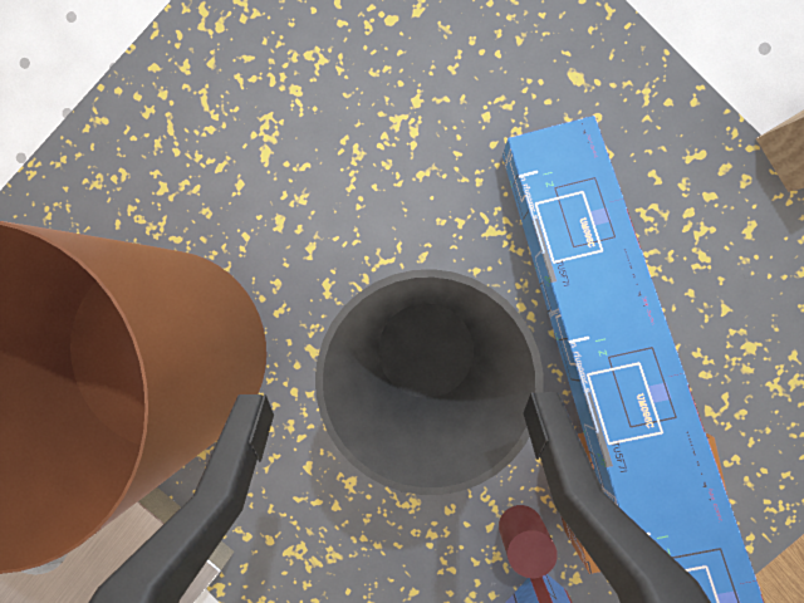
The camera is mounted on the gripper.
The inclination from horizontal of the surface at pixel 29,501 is 89°.
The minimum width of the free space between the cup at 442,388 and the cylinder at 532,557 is 7 centimetres.
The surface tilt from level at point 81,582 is 0°.
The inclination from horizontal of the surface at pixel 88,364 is 0°.
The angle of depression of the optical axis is 86°.
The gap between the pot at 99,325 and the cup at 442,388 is 5 centimetres.
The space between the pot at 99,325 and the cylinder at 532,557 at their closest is 16 centimetres.
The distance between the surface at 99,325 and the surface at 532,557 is 29 centimetres.
